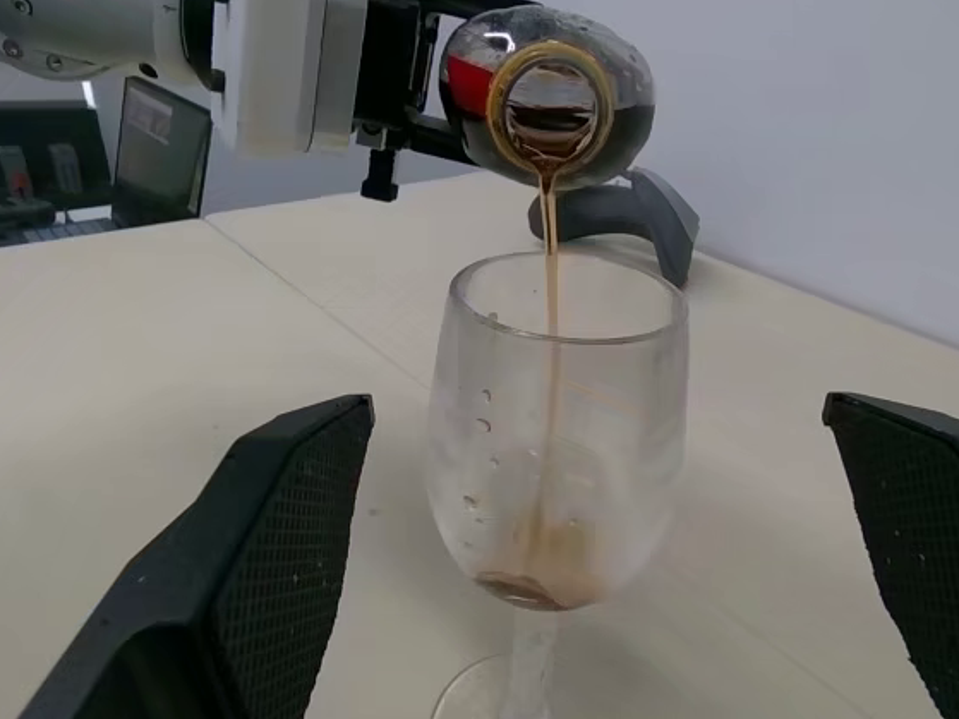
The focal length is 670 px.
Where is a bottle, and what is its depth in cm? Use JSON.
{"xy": [546, 72], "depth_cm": 16.3}
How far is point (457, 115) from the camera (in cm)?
17.0
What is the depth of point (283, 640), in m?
0.07
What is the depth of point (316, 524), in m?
0.08
